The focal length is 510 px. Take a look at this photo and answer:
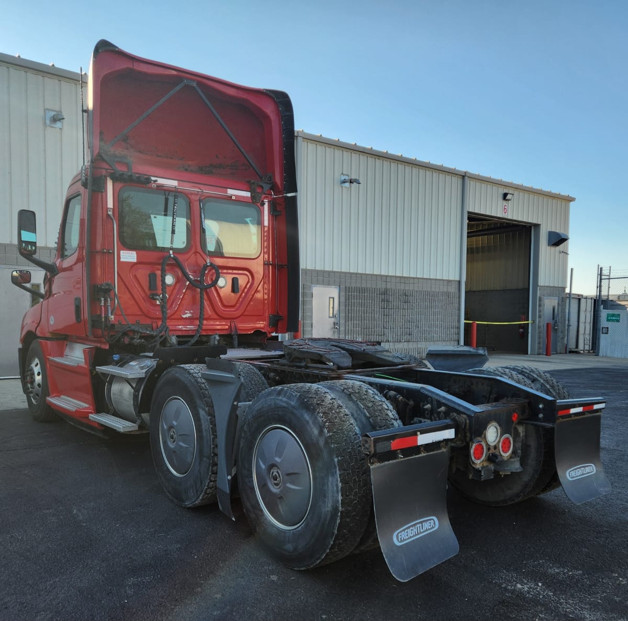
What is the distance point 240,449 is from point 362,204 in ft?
38.9

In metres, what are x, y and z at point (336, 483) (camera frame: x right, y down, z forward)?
(0.11, 0.83, 2.48)

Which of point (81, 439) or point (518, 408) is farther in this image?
point (81, 439)

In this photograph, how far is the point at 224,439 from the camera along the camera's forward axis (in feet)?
11.0

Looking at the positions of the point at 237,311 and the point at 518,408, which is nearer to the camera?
the point at 518,408

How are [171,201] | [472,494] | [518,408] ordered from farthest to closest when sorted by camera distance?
1. [171,201]
2. [472,494]
3. [518,408]

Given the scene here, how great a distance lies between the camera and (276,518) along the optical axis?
289 centimetres

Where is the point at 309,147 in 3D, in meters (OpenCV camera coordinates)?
(-0.11, -4.16, 13.11)

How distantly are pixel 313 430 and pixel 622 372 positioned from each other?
13.2 metres

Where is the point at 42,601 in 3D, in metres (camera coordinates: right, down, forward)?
(-1.33, 1.42, 2.51)

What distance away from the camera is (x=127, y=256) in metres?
4.75

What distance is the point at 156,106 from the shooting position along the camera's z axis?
4.95m

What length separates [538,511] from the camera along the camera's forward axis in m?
3.73

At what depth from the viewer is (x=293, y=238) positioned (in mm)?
5777

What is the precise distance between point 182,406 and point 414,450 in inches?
76.6

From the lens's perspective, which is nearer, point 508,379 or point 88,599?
point 88,599

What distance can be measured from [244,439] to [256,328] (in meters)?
2.56

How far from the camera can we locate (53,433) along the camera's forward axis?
5.87 m

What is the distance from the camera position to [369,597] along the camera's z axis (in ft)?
8.43

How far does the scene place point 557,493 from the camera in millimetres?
4156

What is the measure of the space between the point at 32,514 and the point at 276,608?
2107 millimetres

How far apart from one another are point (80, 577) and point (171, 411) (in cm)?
137

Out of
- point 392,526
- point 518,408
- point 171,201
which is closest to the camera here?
point 392,526
